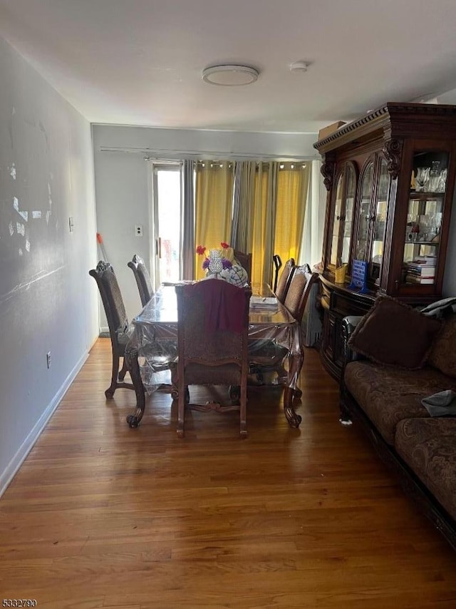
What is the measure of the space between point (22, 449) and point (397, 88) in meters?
3.51

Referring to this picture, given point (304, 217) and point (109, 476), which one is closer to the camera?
point (109, 476)

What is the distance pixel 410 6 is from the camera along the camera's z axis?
1.82 m

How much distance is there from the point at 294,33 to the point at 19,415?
8.48 ft

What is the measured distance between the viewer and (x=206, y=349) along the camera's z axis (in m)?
2.63

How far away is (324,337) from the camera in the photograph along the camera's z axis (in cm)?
407

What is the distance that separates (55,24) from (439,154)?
8.56ft

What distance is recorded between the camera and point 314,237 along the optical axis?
5191 millimetres

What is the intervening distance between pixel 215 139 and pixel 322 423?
3.42m

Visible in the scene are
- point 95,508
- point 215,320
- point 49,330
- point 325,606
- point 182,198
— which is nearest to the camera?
point 325,606

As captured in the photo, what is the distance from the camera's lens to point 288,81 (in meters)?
2.90

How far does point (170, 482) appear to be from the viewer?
2.28 meters

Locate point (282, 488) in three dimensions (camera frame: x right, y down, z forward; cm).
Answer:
(30, 100, 225)

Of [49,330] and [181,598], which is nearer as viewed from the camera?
[181,598]

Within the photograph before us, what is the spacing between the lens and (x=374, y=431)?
241 centimetres

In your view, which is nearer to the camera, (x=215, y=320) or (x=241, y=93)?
(x=215, y=320)

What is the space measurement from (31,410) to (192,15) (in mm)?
2395

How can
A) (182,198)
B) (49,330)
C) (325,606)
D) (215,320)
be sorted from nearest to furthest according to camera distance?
(325,606)
(215,320)
(49,330)
(182,198)

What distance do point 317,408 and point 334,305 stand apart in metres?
1.05

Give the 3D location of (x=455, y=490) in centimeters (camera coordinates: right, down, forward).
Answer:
(89, 73, 162)

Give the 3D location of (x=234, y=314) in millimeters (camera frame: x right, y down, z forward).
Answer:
(37, 59, 2521)

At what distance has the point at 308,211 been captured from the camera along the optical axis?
512cm

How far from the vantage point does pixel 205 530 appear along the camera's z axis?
1.94 meters
